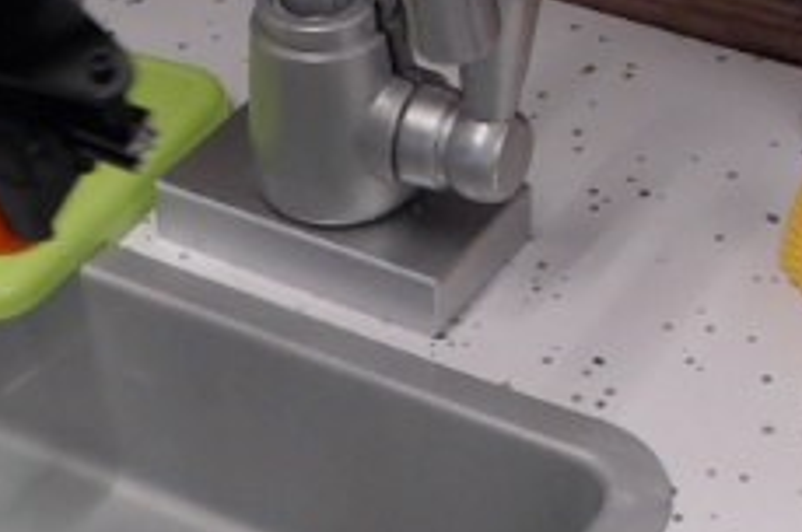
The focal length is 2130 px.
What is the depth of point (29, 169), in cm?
44.5
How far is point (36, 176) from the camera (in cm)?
44.8
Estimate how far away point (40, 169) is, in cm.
44.6
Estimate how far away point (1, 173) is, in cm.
45.3
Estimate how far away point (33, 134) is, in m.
0.44
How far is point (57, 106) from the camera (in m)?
0.44
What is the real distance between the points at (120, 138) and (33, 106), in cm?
1.9
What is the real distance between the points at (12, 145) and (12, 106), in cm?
0.8
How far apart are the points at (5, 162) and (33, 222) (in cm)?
2.6
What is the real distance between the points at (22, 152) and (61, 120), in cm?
1.0
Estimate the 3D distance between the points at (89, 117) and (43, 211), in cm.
3.1
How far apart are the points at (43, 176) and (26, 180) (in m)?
0.004
